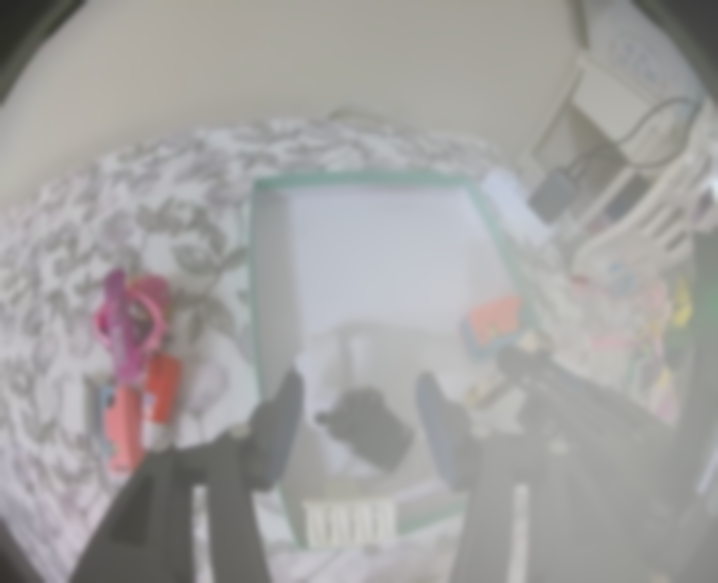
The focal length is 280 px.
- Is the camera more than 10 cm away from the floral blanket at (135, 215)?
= yes
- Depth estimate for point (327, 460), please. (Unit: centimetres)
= 16.8
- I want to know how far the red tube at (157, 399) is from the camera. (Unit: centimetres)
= 14.8
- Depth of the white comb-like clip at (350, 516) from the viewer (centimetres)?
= 11.6
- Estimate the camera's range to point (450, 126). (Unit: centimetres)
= 38.7
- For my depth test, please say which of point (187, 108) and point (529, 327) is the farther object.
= point (187, 108)
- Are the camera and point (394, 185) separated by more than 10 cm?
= yes
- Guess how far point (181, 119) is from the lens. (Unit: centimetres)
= 28.9
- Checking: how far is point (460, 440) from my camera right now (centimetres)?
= 7.3
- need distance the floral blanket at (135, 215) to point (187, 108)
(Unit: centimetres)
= 21.0
